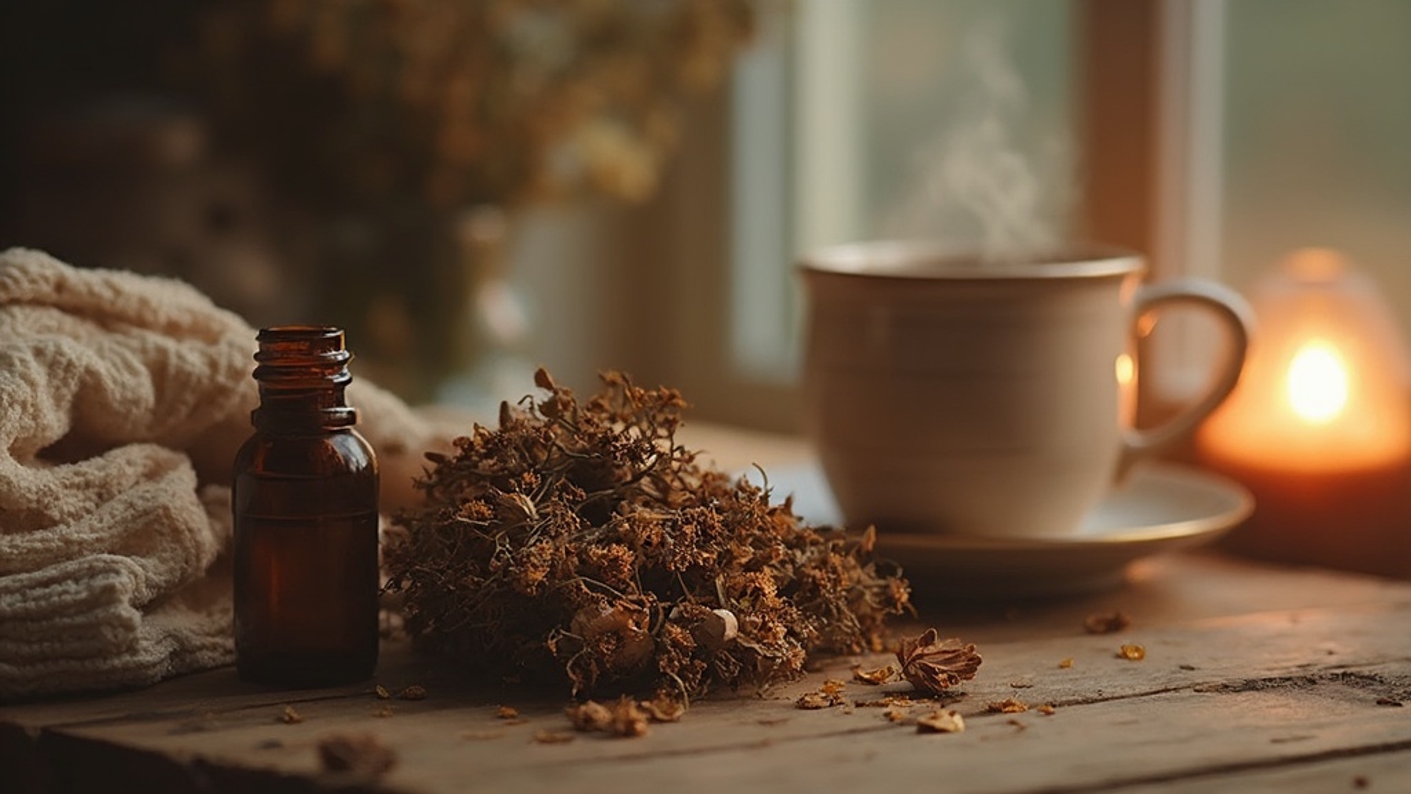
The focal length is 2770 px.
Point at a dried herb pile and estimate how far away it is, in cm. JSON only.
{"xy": [623, 557], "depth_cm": 59.9}
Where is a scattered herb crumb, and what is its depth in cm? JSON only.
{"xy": [936, 662], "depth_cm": 61.2}
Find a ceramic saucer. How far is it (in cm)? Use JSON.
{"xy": [1053, 561], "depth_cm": 68.2}
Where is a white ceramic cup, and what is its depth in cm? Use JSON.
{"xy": [987, 385], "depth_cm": 68.8}
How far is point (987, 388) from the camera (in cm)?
68.8
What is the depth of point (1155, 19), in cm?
88.5
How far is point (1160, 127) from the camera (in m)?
0.892
